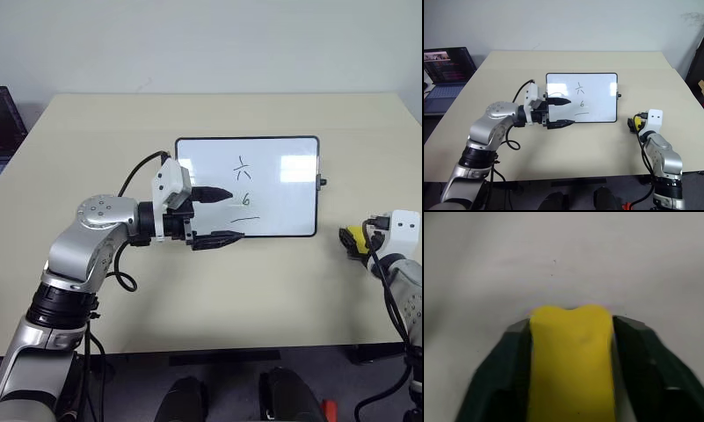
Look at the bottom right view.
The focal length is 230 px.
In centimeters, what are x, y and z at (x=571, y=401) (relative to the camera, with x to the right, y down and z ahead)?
(0.2, 3.0, 8.4)

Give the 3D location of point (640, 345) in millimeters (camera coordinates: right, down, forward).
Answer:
(25, 9, 77)

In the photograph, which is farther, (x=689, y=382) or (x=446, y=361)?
(x=446, y=361)

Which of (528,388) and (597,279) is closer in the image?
(528,388)

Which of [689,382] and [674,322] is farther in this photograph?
[674,322]

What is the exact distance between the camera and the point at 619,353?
0.094 metres

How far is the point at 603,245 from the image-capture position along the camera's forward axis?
128 mm

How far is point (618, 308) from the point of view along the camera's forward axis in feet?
0.372

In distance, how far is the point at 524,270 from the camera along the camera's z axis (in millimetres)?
119

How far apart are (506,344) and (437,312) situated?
0.180 ft

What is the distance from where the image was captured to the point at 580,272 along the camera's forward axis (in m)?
0.121

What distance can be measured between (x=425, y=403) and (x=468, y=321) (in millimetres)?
39

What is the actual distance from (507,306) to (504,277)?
1.6cm

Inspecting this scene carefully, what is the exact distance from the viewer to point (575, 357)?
9.0 centimetres

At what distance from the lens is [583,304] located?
11.4 cm

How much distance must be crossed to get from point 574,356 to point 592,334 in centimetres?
1.2

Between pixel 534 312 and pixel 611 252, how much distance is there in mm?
59

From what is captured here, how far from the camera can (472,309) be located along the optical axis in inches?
4.25

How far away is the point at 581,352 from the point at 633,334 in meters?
0.021

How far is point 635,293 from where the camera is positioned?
0.117 meters

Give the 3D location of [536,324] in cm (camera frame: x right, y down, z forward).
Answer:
(-1.2, 0.3, 9.6)
